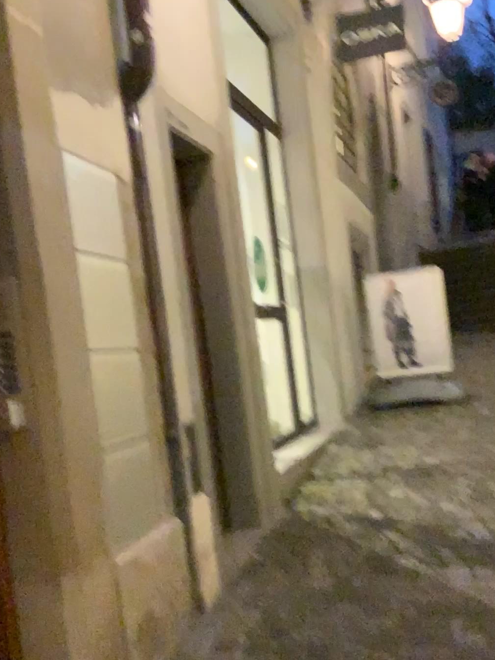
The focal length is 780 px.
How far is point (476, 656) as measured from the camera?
8.01ft

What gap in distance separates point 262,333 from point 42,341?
7.83 ft

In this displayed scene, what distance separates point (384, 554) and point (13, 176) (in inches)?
86.6

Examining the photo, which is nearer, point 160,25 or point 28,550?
point 28,550

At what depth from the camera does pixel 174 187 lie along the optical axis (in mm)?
3936

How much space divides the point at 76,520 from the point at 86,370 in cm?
45

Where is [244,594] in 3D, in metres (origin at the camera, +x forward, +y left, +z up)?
(3.10, 0.01, -1.06)

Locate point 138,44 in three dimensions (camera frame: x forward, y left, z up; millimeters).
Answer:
(3054, 420, 1101)

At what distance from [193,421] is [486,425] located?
2.47m

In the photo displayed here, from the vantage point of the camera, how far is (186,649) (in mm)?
2634

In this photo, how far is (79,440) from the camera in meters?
2.27

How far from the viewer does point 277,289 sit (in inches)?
192

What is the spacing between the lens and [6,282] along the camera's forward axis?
2.21m

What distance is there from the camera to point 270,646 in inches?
104

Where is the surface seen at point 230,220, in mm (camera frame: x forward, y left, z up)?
(3966, 87, 554)

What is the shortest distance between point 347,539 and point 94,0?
97.6 inches

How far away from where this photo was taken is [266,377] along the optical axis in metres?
4.55

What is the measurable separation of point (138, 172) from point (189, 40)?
3.40ft

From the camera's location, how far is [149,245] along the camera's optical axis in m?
2.99
